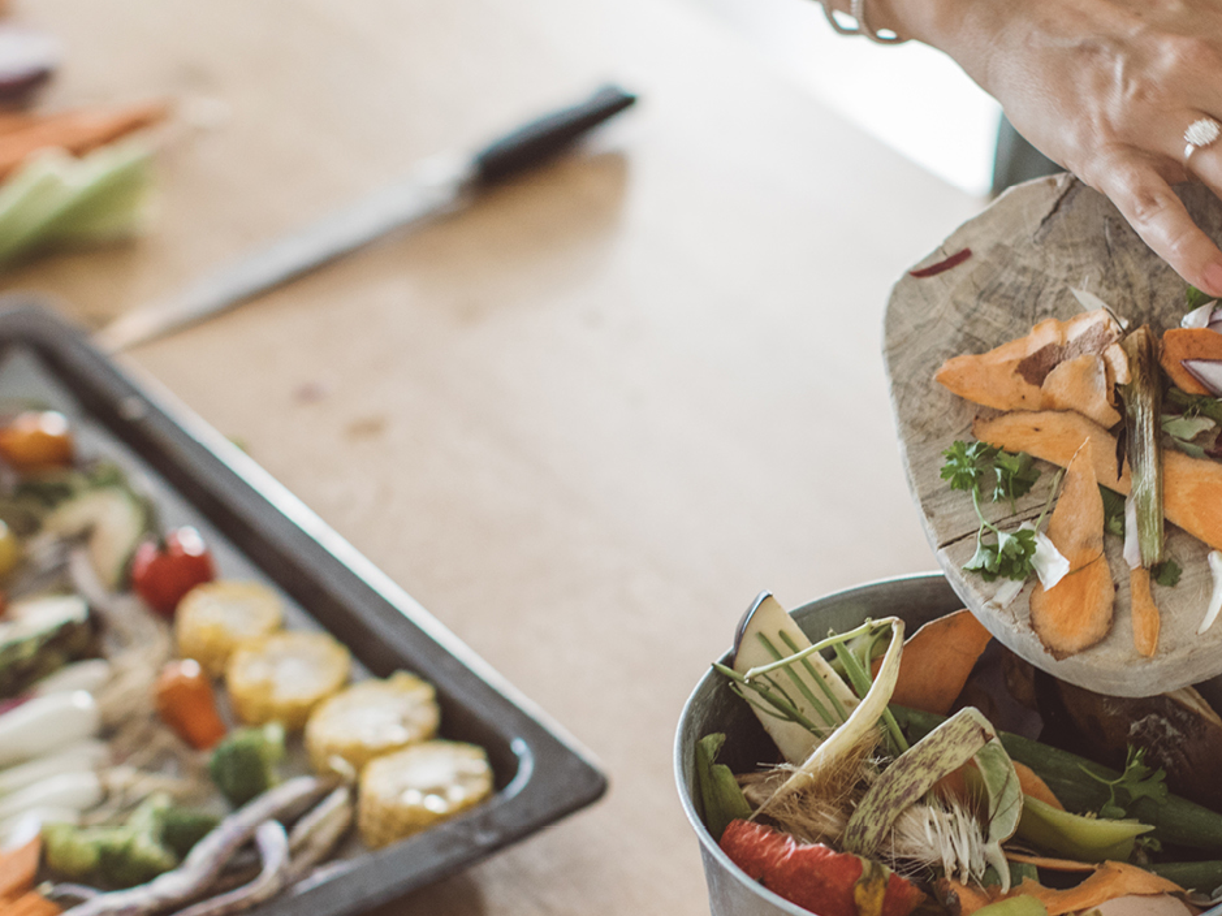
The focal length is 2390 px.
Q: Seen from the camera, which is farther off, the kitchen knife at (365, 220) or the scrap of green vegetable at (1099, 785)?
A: the kitchen knife
